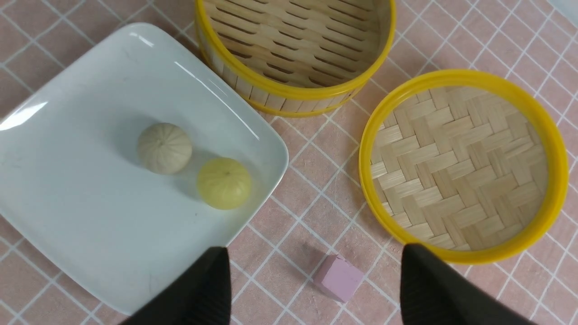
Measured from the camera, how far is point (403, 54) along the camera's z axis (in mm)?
539

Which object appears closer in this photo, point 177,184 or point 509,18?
point 177,184

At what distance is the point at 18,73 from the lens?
1.410 ft

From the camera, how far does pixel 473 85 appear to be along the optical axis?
0.487m

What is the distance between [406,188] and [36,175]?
15.53 inches

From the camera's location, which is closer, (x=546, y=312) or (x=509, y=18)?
(x=546, y=312)

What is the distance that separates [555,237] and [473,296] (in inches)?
20.84

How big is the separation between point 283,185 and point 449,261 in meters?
0.198

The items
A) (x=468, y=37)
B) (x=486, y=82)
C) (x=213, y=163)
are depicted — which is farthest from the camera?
(x=468, y=37)

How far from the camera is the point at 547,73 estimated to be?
58.1 centimetres

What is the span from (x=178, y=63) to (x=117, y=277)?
0.234 m

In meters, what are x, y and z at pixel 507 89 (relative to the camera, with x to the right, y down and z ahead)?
(0.243, -0.093, 0.477)

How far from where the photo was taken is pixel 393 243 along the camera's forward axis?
1.555 ft

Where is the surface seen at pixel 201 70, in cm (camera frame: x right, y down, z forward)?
(-10.6, -11.0, 45.4)

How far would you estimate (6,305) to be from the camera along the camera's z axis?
379 mm

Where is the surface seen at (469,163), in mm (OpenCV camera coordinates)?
(204, -8, 487)

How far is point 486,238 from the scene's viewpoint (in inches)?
18.06

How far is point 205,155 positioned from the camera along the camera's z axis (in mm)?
445

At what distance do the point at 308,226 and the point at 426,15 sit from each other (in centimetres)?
33.8

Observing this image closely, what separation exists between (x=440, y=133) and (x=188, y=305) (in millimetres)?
461

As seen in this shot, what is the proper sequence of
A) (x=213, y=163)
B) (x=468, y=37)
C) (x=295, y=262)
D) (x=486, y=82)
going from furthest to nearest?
(x=468, y=37) → (x=486, y=82) → (x=295, y=262) → (x=213, y=163)

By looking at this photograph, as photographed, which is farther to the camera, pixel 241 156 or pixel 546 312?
pixel 546 312

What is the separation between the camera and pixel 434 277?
0.306ft
